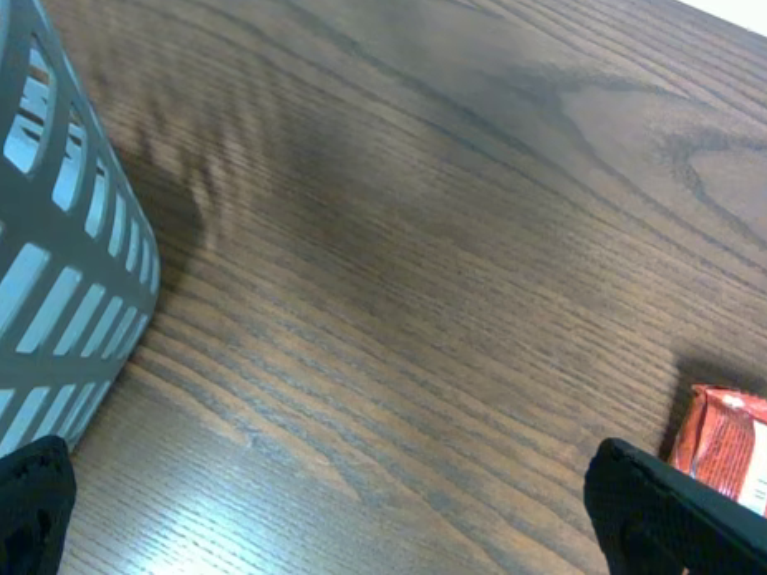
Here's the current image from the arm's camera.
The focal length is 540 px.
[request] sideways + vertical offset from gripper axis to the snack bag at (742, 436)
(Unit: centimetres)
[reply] 19.1 right and 10.1 down
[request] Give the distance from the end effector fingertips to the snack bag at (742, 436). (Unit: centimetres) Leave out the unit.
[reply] 24.6
